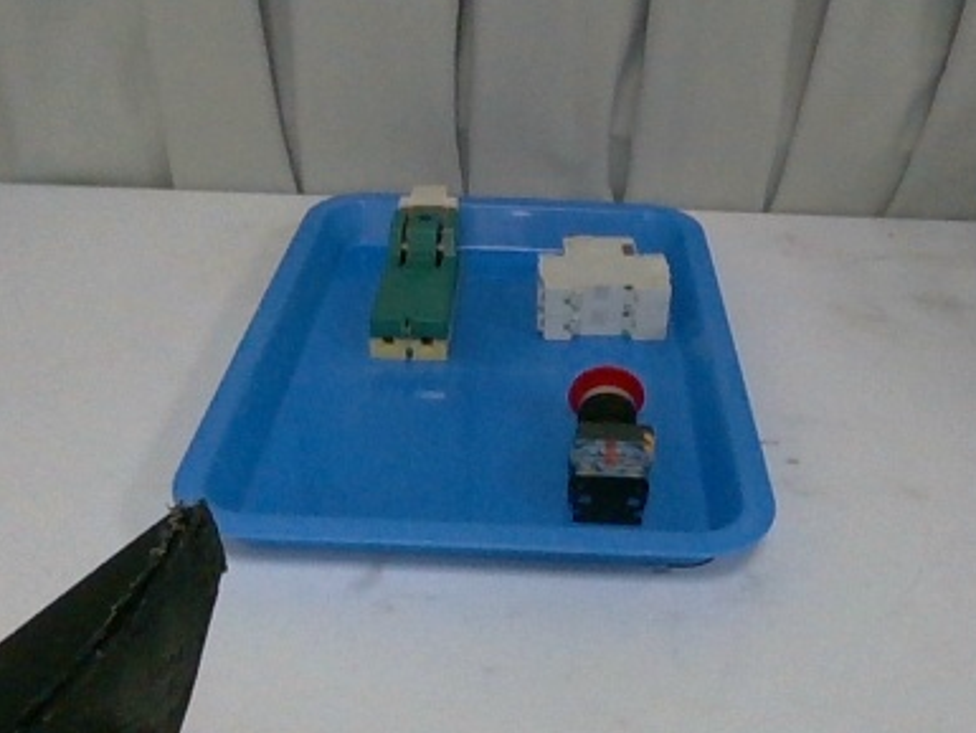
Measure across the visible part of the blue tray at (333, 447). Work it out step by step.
Physical size ≈ 26.1 cm
Opposite edges: (231, 366), (743, 389)
Size in pixels = √((743 − 231)² + (389 − 366)²) = 513 px
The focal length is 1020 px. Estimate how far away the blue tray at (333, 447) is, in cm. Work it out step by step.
Depth = focal length × physical size / size in pixels = 1020 × 26.1 / 513 = 51.9 cm
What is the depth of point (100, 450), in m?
0.51
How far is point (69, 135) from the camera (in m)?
0.72
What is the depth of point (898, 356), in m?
0.60
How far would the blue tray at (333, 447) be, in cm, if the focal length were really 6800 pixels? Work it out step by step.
Depth = focal length × physical size / size in pixels = 6800 × 26.1 / 513 = 346.0 cm
